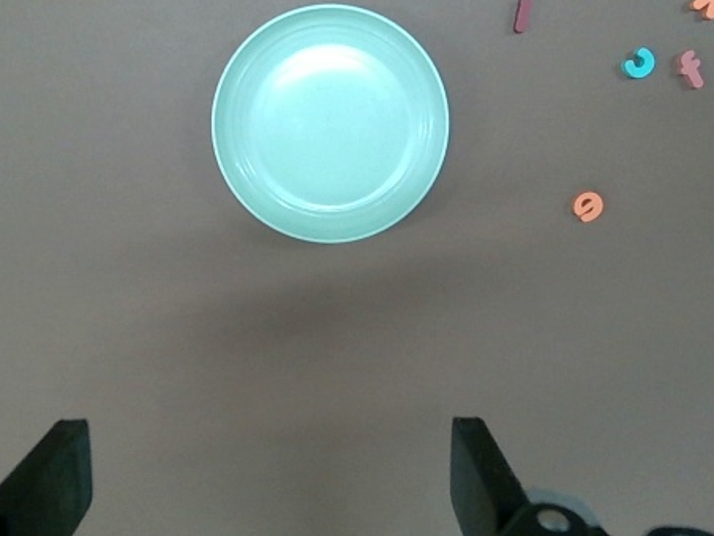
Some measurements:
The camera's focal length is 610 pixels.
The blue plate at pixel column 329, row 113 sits 38.6 cm from the gripper's fingertips.
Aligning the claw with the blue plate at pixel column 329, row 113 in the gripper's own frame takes 2.5 cm to the right and 10.4 cm up.
